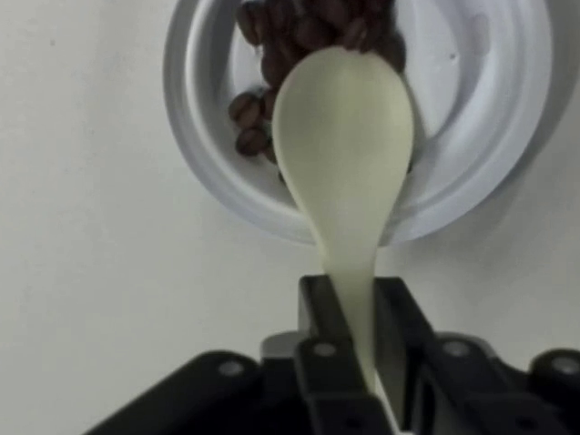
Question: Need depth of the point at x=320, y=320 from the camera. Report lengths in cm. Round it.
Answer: It's about 14 centimetres away.

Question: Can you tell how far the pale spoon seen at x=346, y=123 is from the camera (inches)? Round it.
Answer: The depth is 7 inches.

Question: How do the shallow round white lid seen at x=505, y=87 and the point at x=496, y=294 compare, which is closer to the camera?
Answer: It's the shallow round white lid seen at x=505, y=87.

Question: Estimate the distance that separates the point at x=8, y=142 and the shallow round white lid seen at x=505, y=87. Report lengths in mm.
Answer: About 145 millimetres apart.

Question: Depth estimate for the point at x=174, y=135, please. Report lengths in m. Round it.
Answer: It's roughly 0.19 metres from the lens.

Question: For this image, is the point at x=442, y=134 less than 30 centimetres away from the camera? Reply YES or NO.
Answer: YES

